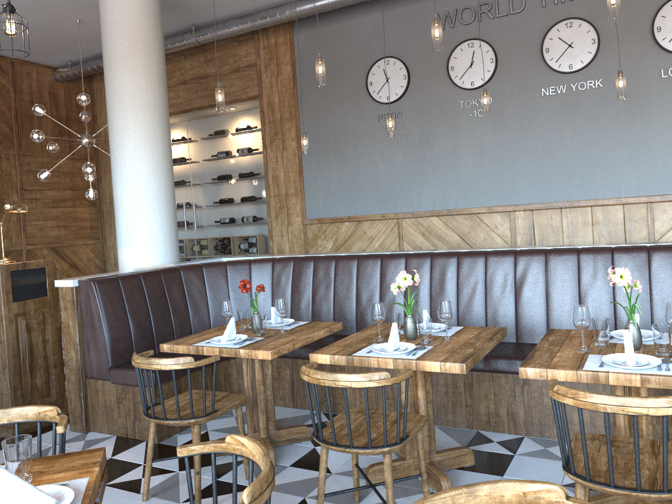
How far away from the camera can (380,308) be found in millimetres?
3270

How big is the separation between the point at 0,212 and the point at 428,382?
7.15m

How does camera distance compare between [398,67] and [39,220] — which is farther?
[39,220]

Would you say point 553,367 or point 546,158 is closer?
point 553,367

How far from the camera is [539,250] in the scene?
417 centimetres

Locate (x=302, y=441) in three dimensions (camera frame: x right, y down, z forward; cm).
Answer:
(-22, 142, 387)

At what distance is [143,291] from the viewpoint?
15.1ft

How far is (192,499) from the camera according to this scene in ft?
6.03

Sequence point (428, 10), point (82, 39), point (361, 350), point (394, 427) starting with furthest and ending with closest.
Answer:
point (82, 39), point (428, 10), point (361, 350), point (394, 427)

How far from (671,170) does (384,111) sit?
10.3 ft

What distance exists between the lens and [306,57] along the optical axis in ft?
24.6

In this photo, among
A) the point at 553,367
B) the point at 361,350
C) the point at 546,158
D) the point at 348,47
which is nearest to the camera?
the point at 553,367

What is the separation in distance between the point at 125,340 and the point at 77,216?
550 cm

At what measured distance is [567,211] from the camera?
6070 mm

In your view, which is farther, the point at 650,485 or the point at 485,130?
the point at 485,130

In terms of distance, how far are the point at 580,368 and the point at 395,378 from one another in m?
0.80

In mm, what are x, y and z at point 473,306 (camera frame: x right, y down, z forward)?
(1014, 582, 4288)

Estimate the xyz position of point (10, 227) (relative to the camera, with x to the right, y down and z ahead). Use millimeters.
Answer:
(-4584, 2, 8196)

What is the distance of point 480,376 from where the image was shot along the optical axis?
3840 millimetres

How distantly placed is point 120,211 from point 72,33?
3262mm

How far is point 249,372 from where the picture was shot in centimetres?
377

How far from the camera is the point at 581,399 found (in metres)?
2.02

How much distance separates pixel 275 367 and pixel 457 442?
1.60m
